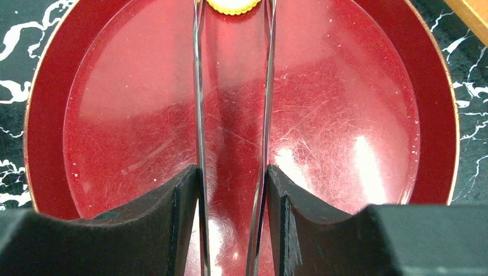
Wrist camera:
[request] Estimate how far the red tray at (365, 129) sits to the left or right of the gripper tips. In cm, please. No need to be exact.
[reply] 10 centimeters to the right
